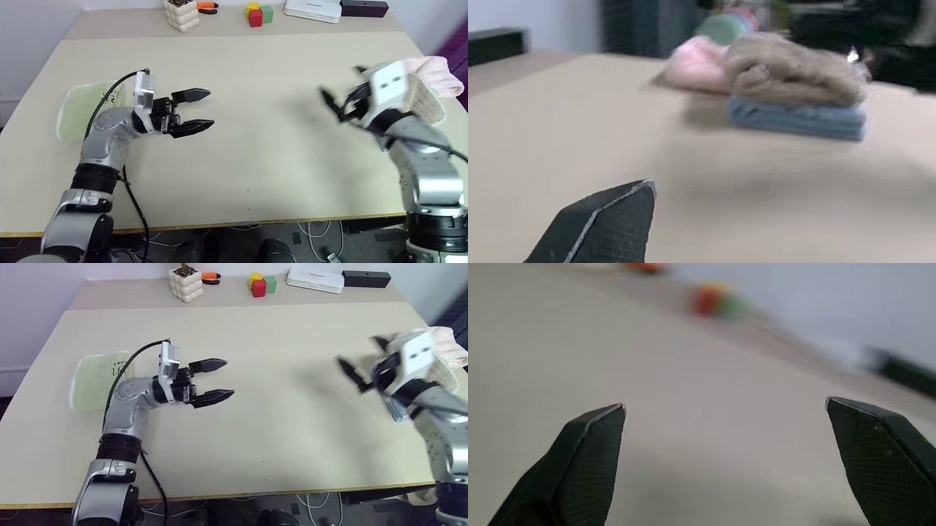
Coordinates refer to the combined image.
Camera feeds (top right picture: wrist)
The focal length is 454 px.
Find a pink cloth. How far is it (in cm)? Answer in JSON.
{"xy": [696, 64], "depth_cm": 61.5}
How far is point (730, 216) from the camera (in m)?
0.310
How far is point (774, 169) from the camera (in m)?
0.396
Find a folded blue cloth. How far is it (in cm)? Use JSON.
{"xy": [800, 119], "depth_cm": 48.7}
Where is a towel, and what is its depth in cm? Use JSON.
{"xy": [793, 71], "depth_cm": 47.2}
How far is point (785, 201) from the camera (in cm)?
33.9
